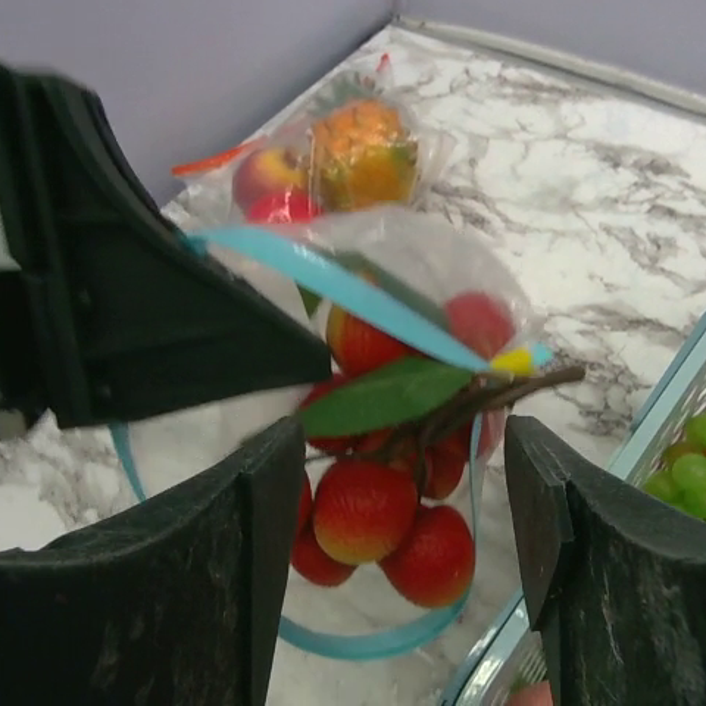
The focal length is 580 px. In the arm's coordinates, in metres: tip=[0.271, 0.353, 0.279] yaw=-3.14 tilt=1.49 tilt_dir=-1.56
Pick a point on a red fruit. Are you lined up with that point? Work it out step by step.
Red fruit: pixel (430, 569)
Going straight down, the gripper lands at: (447, 537)
Error right in the image ~ -0.007 m
Error up in the image ~ -0.011 m
Image right, in the arm's axes = (cos(yaw), sin(yaw)) = (cos(-3.14), sin(-3.14)) = (-1.000, -0.002)
Image up, in the arm's axes = (-sin(yaw), cos(yaw)) = (0.002, -1.000)
Move = error right * image right + error up * image up = -0.007 * (-1.000, -0.002) + (-0.011) * (0.002, -1.000) = (0.007, 0.011) m
New position = tip + move = (0.271, 0.353) + (0.007, 0.011) = (0.278, 0.364) m
Length of the move = sqrt(0.007**2 + 0.011**2) = 0.013 m
Lined up (within 0.02 m)? 0.013 < 0.02, so yes
